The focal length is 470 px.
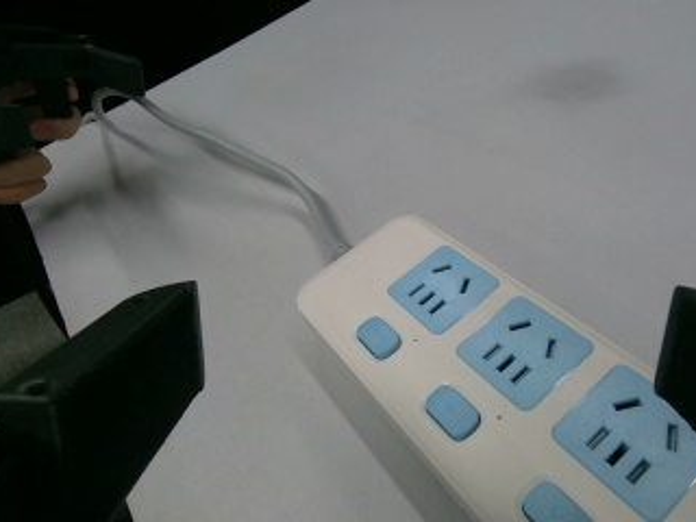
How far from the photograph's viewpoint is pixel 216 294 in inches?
10.87

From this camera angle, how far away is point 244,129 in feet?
1.344

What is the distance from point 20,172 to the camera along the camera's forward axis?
336 mm

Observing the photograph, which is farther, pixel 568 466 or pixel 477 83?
pixel 477 83

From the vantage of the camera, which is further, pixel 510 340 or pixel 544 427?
pixel 510 340

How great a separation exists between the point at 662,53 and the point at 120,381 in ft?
1.174

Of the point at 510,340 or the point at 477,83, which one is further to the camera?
the point at 477,83

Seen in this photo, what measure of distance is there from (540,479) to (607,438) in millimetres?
23

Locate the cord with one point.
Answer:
(233, 151)

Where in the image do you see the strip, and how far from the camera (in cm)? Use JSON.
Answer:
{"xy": [529, 379], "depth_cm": 15.0}

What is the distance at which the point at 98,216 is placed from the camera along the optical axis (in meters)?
0.384

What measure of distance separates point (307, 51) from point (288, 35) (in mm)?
67

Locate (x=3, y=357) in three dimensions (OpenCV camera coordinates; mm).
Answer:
(-1026, 289, 1477)

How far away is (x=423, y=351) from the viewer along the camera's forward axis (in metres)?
0.171

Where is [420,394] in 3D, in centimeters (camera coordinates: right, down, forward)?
(2.5, 4.6, 16.0)

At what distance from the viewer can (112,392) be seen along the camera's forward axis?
2.66 inches

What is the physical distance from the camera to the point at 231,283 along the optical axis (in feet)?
0.911

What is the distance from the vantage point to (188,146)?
1.377 feet

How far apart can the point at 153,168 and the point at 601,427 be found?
38.8 cm
